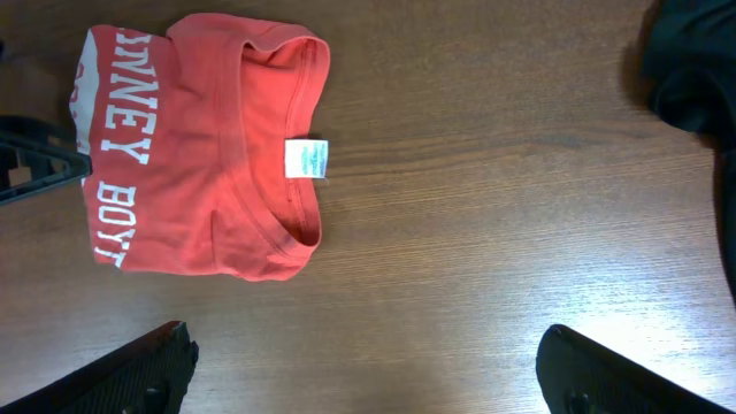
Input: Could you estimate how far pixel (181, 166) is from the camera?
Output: It's 32.4 centimeters away.
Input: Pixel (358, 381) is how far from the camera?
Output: Roughly 36.5 centimeters from the viewpoint.
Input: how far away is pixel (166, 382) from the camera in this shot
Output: I'd say 8.3 centimeters.
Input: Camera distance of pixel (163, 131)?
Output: Roughly 32.4 centimeters.
